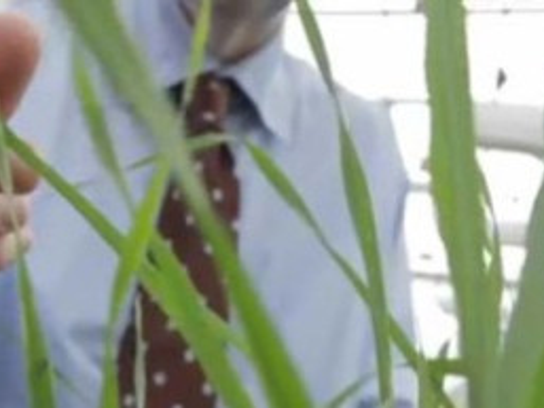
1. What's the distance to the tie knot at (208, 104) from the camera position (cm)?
Approximately 188.9 centimetres.
